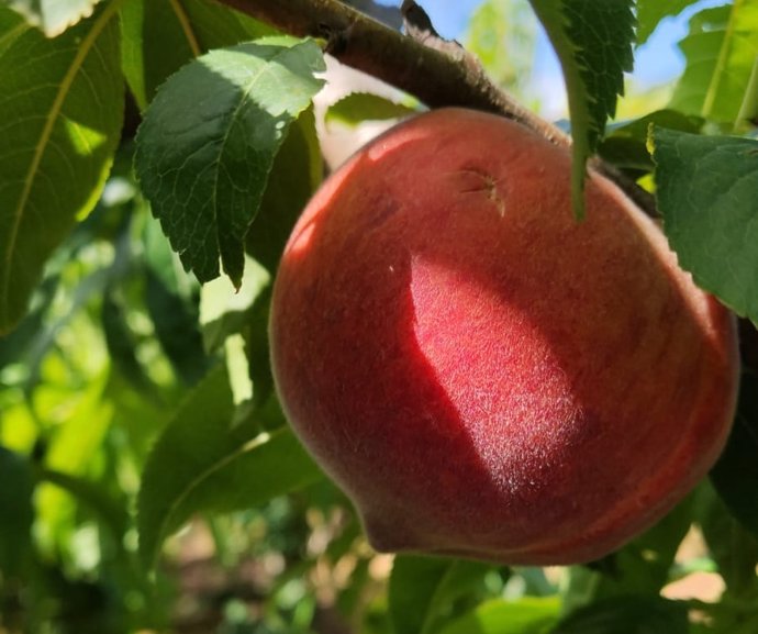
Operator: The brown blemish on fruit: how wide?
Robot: 6 millimeters.
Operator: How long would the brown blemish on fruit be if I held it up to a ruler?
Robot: 10 millimeters.
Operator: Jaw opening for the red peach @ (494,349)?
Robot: 76 millimeters.
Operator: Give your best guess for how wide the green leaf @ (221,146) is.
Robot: 25 millimeters.
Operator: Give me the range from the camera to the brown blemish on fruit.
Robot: 238 millimeters.
